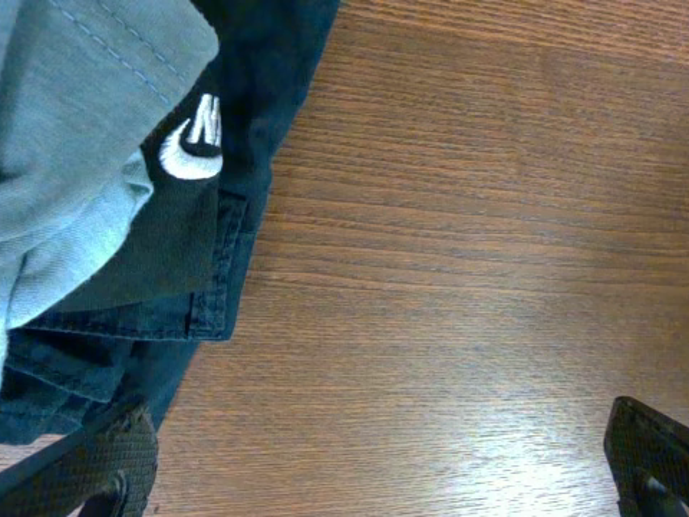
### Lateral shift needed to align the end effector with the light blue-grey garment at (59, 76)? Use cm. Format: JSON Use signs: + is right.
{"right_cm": -6.1}

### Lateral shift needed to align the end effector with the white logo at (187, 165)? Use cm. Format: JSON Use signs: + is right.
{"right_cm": -5.4}

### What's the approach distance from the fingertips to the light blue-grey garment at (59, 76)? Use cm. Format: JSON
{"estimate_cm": 2.4}

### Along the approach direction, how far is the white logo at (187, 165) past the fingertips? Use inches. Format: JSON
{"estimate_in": 2.3}

